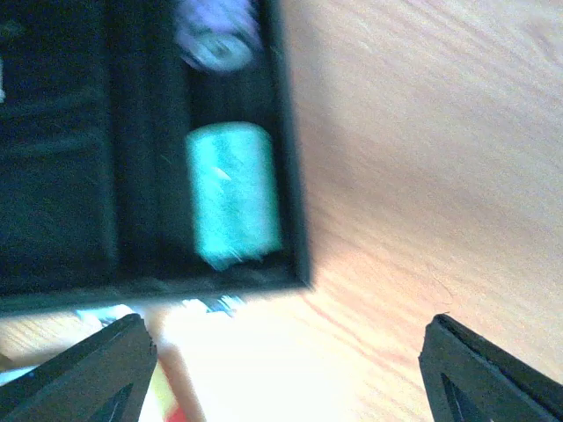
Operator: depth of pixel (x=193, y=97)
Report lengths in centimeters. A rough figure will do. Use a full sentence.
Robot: Pixel (x=193, y=97) lies at roughly 18 cm from the camera.
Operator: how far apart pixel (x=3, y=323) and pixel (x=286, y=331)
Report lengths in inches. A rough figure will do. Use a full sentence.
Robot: distance from pixel (x=3, y=323) to pixel (x=286, y=331) is roughly 7 in
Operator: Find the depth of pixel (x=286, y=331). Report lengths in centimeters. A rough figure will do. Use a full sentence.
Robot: Pixel (x=286, y=331) lies at roughly 18 cm from the camera.
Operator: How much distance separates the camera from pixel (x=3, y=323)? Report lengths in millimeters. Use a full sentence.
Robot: Measured from the camera, pixel (x=3, y=323) is 200 mm away.
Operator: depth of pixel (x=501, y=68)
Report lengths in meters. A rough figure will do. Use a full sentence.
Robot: Pixel (x=501, y=68) sits 0.18 m from the camera.
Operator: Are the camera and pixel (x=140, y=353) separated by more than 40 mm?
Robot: Yep.
